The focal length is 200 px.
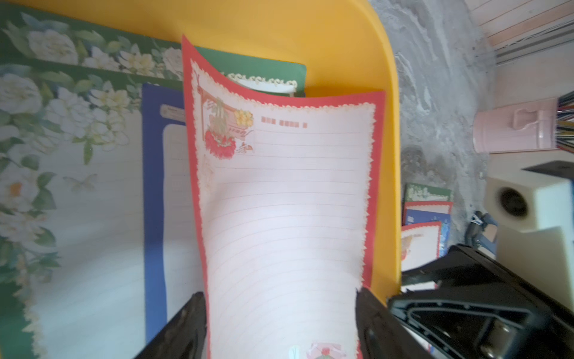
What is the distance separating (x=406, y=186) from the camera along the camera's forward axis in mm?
291

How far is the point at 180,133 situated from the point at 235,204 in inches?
2.13

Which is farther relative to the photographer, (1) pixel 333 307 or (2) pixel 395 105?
(1) pixel 333 307

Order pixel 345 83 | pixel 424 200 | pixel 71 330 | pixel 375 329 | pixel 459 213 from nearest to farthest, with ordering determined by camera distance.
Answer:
pixel 375 329, pixel 71 330, pixel 345 83, pixel 424 200, pixel 459 213

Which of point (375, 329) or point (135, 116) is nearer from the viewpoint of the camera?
point (375, 329)

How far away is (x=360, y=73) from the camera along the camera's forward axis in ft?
0.447

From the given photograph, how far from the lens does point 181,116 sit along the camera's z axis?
124 millimetres

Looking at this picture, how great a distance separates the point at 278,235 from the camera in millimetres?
155

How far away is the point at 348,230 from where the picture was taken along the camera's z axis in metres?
0.153

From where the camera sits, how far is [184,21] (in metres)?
0.109

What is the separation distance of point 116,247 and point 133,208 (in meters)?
0.021

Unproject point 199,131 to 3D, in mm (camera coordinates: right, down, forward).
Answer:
(-48, -29, 118)

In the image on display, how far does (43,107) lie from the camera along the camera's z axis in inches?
3.61

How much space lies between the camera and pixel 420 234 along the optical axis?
0.319 metres

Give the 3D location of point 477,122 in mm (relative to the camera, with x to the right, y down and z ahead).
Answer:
(431, -126, 442)

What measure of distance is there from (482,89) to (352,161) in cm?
56.0

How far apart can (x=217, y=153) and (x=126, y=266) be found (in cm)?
7.8
